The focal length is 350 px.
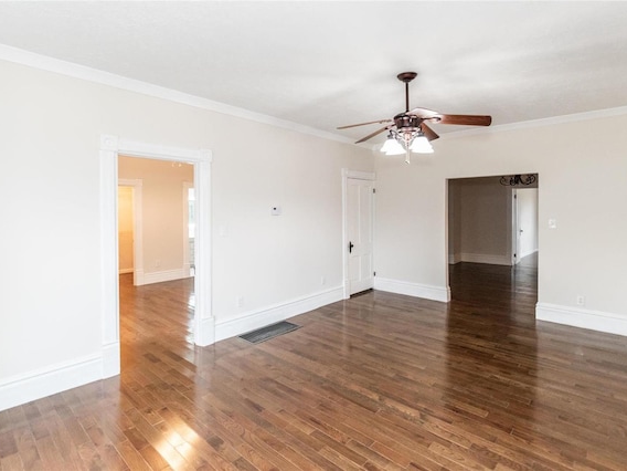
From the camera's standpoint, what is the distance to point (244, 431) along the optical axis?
2500 mm

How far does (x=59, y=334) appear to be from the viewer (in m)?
3.02

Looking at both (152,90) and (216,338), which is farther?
(216,338)

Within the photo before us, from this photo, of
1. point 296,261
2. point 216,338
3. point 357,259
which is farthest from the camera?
point 357,259

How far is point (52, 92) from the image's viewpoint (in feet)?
9.61

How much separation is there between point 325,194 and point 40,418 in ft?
14.3

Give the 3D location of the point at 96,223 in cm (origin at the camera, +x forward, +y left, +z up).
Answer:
(320, 201, 11)

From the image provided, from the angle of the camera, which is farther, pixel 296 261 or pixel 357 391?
pixel 296 261

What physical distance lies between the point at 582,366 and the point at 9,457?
482 cm

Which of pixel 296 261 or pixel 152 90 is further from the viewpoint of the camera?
pixel 296 261

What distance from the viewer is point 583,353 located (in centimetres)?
391

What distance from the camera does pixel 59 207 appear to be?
298cm

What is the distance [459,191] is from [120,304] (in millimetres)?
9221

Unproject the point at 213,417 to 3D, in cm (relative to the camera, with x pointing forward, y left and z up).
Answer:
(267, 77, -139)

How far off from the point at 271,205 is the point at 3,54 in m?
3.00

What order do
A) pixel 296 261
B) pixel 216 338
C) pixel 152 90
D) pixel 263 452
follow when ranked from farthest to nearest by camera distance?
pixel 296 261 > pixel 216 338 > pixel 152 90 > pixel 263 452

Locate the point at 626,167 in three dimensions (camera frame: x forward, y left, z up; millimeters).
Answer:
(4456, -3855, 837)

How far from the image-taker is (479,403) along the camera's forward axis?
2894 millimetres

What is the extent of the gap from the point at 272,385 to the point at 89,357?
5.60 feet

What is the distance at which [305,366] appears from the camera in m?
3.56

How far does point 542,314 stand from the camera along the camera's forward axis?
5.08 metres

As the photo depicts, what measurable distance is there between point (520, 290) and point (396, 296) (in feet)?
8.42

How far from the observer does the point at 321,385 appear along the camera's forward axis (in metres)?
3.18
